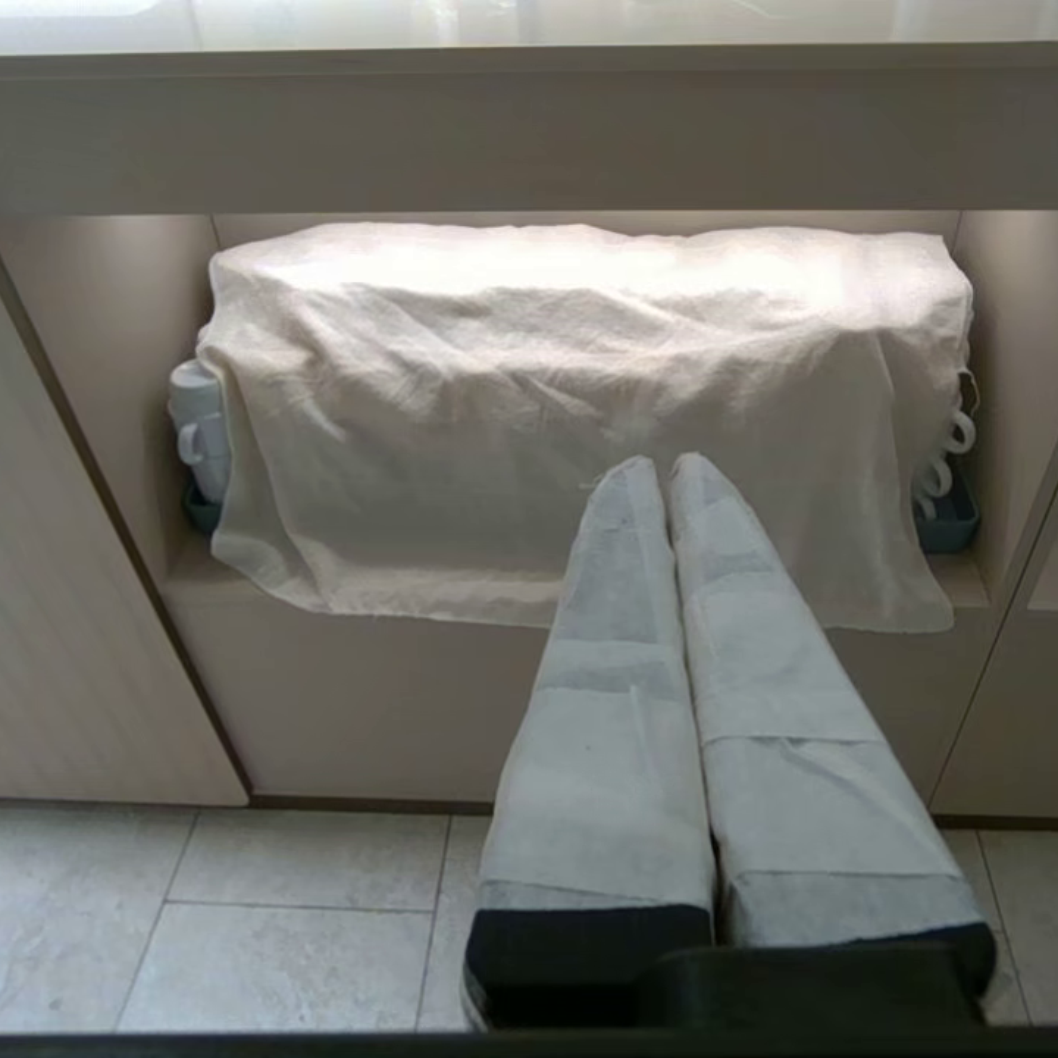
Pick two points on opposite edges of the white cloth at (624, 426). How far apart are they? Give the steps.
True size ≈ 67.6 cm
Edge pixels: (228, 420), (945, 431)
Apparent size = √((945 − 228)² + (431 − 420)²) = 717 px
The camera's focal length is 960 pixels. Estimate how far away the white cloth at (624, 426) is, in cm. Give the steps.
Distance from the camera = focal length × true size / apparent size = 960 × 67.6 / 717 = 90.5 cm
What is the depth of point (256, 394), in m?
0.908
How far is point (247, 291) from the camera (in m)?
0.962
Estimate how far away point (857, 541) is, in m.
0.891
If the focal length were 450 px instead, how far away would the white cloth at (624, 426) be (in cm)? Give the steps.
Distance from the camera = focal length × true size / apparent size = 450 × 67.6 / 717 = 42.4 cm
